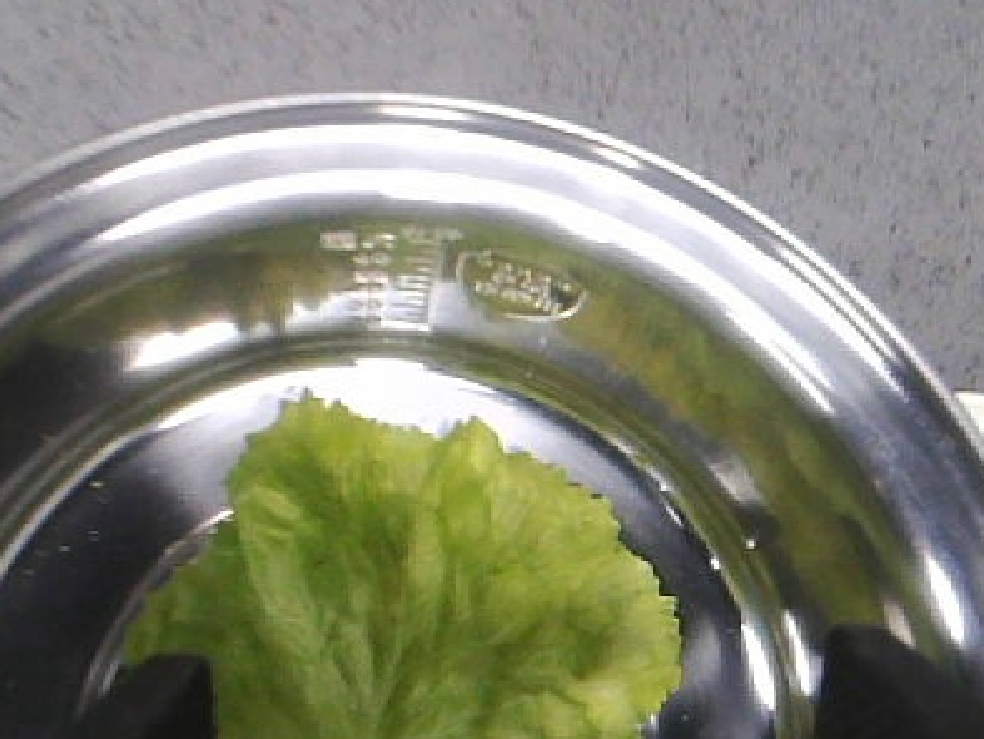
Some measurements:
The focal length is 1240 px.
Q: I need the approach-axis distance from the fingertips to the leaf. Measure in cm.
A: around 12.3 cm
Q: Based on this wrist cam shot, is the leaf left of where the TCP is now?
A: yes
